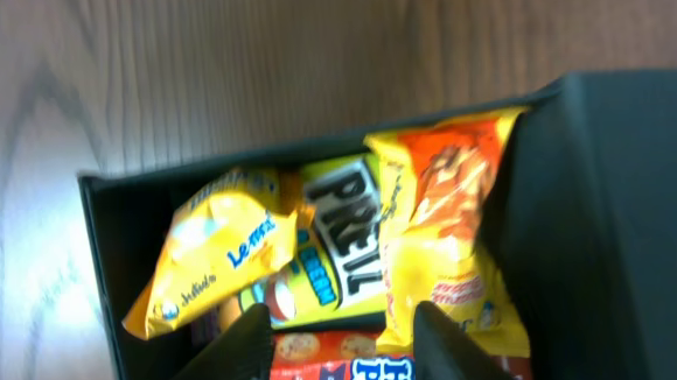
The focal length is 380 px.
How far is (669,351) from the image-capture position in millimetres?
140

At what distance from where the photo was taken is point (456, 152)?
14.7 cm

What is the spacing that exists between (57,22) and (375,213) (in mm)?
218

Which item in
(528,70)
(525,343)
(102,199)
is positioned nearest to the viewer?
(102,199)

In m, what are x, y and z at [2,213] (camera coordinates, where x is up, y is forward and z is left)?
(-0.014, 0.219, 0.197)

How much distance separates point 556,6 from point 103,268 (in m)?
0.262

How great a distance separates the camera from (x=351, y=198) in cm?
18.3

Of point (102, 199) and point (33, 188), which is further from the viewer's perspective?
point (33, 188)

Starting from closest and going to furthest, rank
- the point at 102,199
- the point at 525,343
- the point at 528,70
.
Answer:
1. the point at 102,199
2. the point at 525,343
3. the point at 528,70

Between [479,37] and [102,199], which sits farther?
[479,37]

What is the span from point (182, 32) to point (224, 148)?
7.3 centimetres

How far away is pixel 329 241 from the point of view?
18.1cm

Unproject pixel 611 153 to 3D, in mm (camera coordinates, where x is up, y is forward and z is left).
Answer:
(13, 138, -100)

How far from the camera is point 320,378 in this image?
0.534 feet

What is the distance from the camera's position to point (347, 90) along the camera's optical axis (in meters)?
0.217

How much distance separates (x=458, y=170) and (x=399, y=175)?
0.075ft

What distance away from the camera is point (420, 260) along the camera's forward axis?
0.501 ft

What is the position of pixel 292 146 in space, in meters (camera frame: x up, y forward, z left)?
(0.016, 0.142, 0.017)

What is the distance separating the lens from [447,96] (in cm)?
21.6

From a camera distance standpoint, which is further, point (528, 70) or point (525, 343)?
point (528, 70)

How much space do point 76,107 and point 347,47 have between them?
0.533ft

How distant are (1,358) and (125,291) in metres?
0.146

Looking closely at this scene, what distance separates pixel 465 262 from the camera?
0.145 meters
